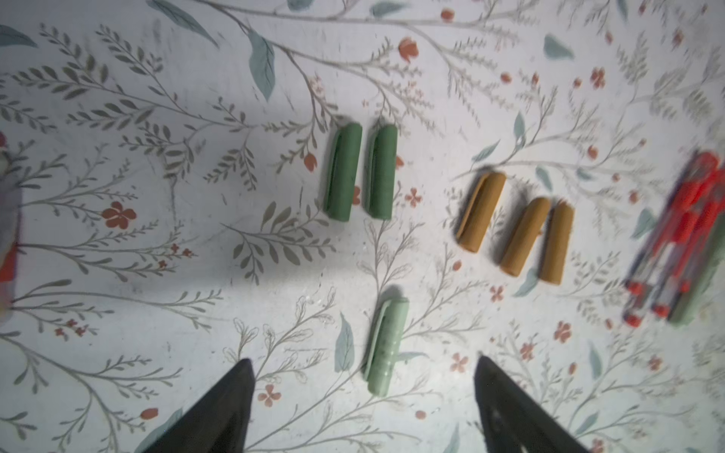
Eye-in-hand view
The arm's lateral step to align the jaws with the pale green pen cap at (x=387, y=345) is 15 millimetres to the right.
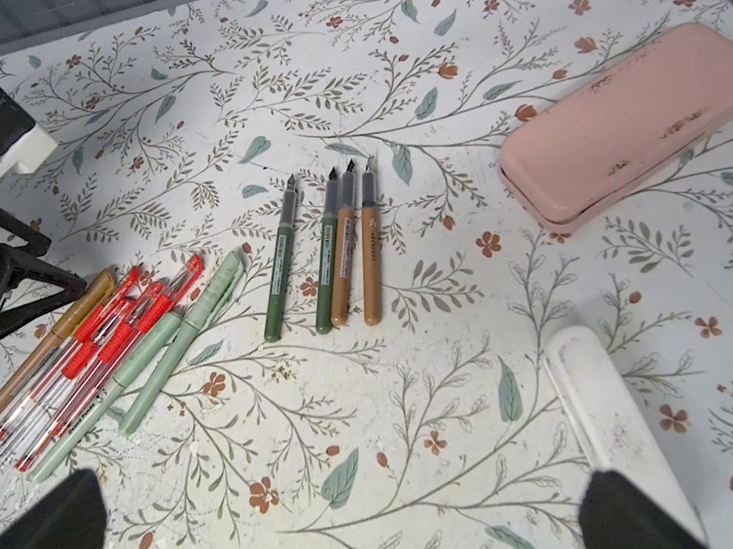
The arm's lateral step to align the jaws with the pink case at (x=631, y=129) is 176 millimetres to the right.
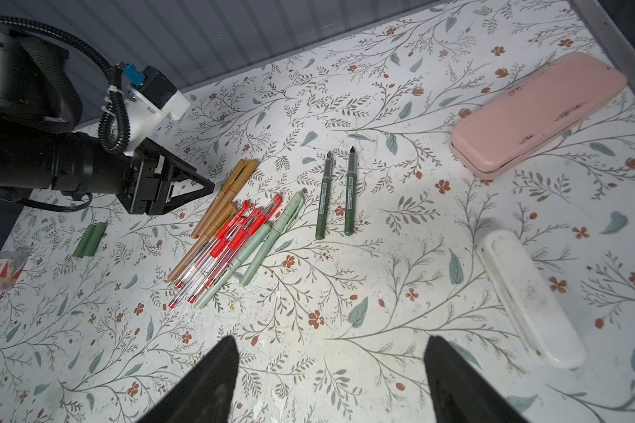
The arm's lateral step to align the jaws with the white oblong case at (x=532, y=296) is 158 millimetres to the right.
